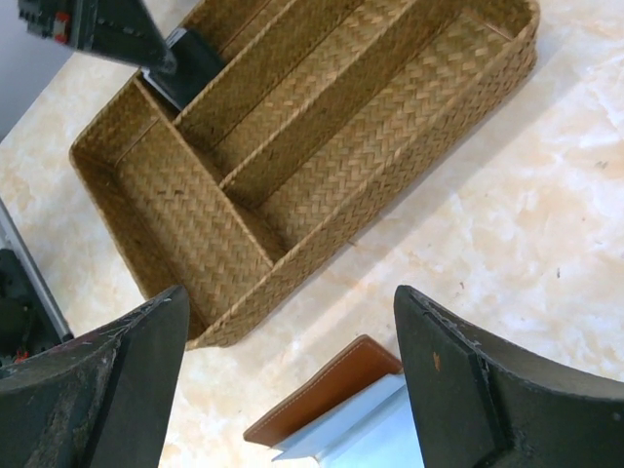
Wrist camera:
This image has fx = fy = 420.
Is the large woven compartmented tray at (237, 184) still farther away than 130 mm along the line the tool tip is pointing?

yes

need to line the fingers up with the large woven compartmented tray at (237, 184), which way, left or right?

left

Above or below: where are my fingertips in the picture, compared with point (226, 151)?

below

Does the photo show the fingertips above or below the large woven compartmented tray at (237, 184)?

below

